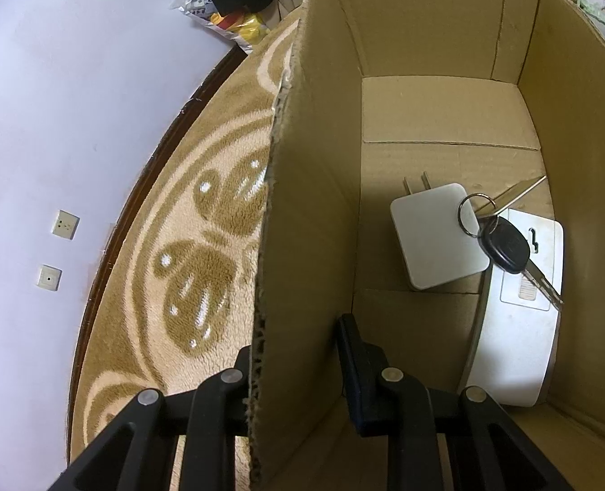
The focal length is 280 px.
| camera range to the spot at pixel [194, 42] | 0.788 m. |
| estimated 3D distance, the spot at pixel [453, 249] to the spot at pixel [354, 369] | 0.082 m. |
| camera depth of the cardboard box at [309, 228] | 0.091 m. |
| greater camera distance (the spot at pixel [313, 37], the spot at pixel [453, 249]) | The spot at pixel [453, 249]. |
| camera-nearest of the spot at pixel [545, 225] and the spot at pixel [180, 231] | The spot at pixel [545, 225]. |
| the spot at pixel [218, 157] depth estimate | 0.250 m. |
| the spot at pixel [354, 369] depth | 0.082 m. |
